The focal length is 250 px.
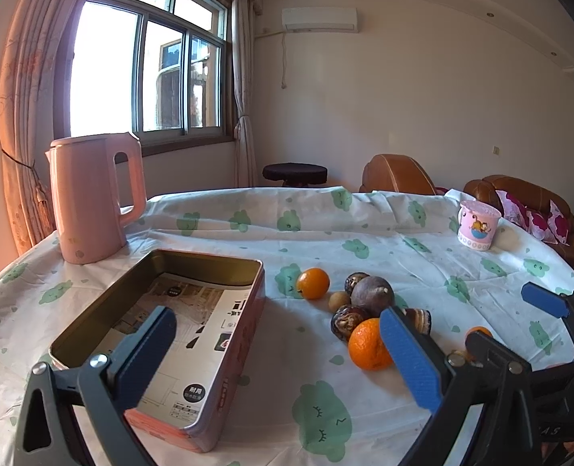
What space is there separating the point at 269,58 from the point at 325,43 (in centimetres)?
62.1

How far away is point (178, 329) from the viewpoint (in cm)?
21.7

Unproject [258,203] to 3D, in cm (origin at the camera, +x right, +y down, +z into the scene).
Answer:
(-5.5, -5.6, 46.7)

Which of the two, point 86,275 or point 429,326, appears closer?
point 429,326

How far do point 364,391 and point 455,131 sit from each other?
9.131 feet

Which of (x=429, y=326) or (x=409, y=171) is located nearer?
(x=429, y=326)

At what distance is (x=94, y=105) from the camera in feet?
2.80

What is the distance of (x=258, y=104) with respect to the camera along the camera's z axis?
7.774ft

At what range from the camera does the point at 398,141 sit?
2203 millimetres

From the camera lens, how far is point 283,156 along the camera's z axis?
252.4cm

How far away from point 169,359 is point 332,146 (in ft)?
8.18

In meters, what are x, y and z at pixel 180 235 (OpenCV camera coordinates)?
(-0.188, 0.004, 0.406)

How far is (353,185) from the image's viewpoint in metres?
2.48

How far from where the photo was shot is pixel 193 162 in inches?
67.76

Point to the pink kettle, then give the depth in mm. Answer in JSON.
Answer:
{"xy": [92, 201], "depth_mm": 303}

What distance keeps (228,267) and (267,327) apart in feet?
0.28

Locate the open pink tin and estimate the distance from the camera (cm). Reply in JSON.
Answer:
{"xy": [240, 325], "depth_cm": 18.0}

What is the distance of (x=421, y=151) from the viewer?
217.4cm

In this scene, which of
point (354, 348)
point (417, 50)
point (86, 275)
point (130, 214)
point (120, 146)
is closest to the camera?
point (354, 348)
